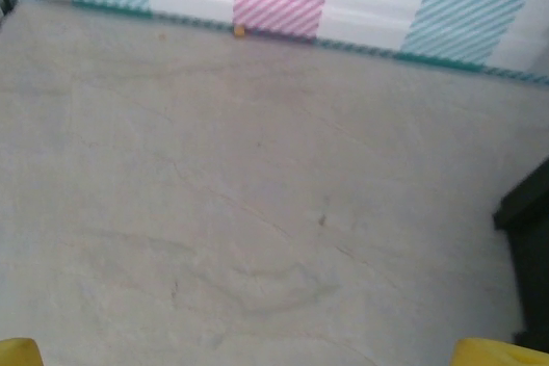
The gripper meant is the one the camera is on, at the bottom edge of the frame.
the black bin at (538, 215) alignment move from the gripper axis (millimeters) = right: 195, down: 50
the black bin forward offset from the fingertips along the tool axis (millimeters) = 169
